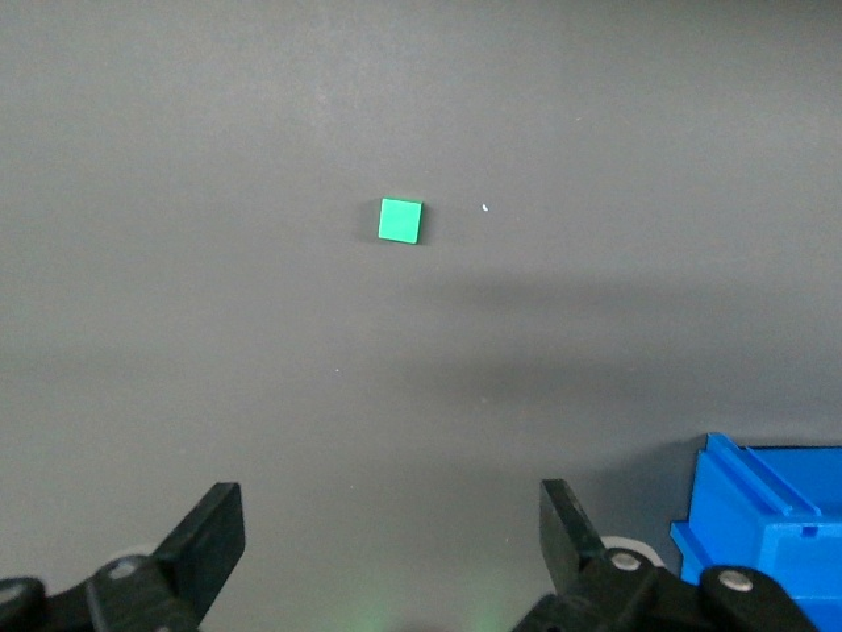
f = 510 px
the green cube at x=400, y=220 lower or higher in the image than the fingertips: higher
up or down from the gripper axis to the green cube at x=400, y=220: up
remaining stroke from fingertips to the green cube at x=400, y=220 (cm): 31.8
